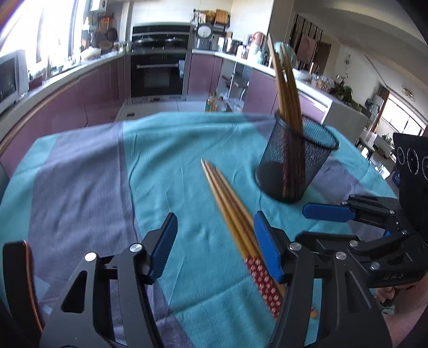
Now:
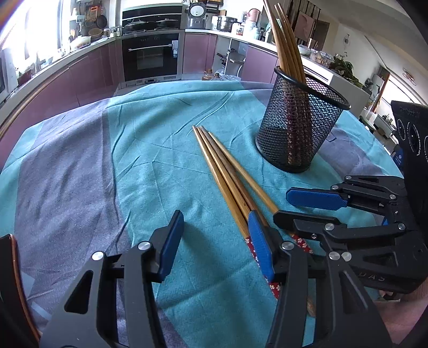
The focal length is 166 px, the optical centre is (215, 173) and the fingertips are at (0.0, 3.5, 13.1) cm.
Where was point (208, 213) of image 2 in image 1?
[214, 237]
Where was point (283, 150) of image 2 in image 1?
[279, 183]
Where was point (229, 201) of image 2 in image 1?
[231, 228]
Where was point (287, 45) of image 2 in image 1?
[288, 90]
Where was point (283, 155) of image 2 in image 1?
[279, 187]
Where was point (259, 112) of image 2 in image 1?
[260, 146]
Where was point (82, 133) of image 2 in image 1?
[99, 156]
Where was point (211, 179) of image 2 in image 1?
[216, 209]
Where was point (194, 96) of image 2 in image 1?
[202, 130]
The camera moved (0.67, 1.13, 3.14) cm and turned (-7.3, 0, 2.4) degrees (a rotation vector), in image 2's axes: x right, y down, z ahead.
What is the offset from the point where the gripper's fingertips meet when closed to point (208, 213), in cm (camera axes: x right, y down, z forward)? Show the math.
Match in image 1: (214, 237)
Lens distortion: small
Without the rotation = (214, 237) rotated by (7.3, 0, -2.4) degrees = (216, 214)
Disparity in x = 216 - 208 = 8 px, too small to triangulate
Estimated depth ≈ 13.6 cm
Right of the camera = (x - centre x) × depth / focal length = (208 - 215) × 13.6 / 166 = -0.6 cm
Down from the camera = (y - centre y) × depth / focal length = (213 - 173) × 13.6 / 166 = 3.3 cm
Offset = (right, down, depth) - fingertips = (-0.6, 3.3, 13.6) - (0.0, 3.5, 13.1) = (-0.6, -0.2, 0.5) cm
Between the fingers? maybe
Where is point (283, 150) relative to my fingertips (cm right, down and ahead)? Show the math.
Match in image 1: (279, 183)
Lens distortion: too large to triangulate
Estimated depth ≈ 16.8 cm
Right of the camera ≈ 7.4 cm
Down from the camera ≈ -2.4 cm
Offset = (right, down, depth) - fingertips = (7.4, -2.4, 16.8) - (0.0, 3.5, 13.1) = (7.4, -5.9, 3.7) cm
Between the fingers? no
